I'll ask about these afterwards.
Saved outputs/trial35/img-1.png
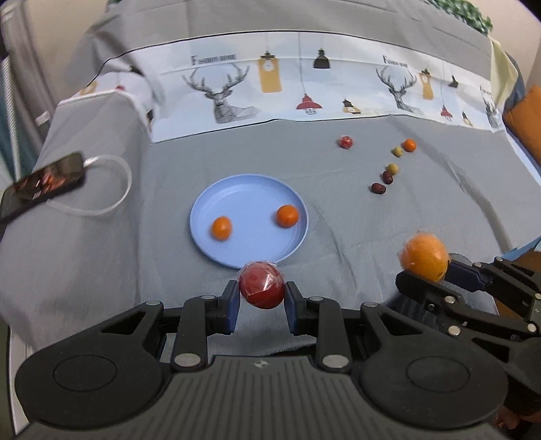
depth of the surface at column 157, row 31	47.6cm
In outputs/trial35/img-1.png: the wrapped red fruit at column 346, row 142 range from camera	55.5cm
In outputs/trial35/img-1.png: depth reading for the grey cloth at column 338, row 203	46.2cm
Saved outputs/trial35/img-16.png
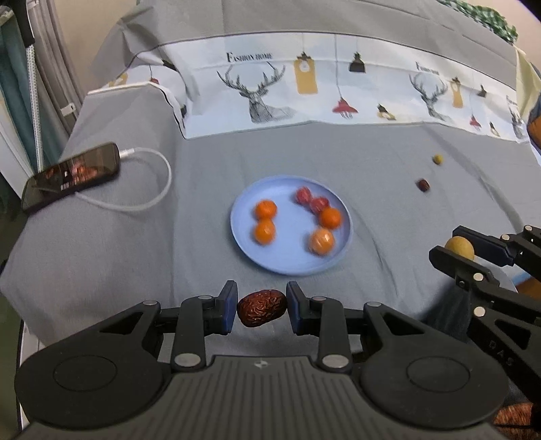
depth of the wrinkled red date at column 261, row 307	12.9cm
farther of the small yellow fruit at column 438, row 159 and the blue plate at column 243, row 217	the small yellow fruit
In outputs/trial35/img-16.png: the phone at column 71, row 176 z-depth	25.5cm
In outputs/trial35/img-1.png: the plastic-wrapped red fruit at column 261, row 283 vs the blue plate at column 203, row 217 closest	the plastic-wrapped red fruit
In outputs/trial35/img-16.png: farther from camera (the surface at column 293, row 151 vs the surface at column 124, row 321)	the surface at column 293, row 151
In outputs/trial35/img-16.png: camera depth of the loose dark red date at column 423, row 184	46.5cm
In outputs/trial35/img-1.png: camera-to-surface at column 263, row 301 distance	13.9cm
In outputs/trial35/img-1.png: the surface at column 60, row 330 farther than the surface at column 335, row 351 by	12.0cm
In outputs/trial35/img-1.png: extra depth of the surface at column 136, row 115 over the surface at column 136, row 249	9.9cm
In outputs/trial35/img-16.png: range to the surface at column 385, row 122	61.7cm
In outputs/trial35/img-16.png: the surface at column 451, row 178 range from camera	49.0cm
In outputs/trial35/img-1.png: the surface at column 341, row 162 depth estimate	53.3cm
